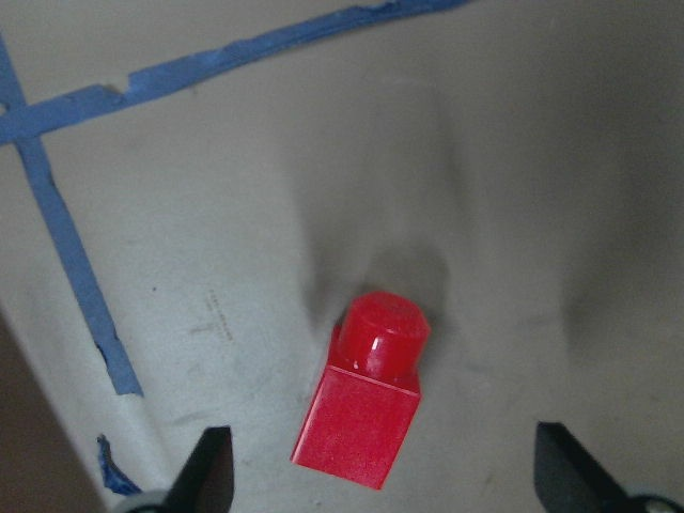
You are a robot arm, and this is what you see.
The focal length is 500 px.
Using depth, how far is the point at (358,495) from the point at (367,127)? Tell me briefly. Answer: About 14.2 centimetres apart.
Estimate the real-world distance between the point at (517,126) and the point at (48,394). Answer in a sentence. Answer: That's roughly 19.8 centimetres.
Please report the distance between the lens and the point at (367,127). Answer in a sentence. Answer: I'd say 16.0 centimetres.
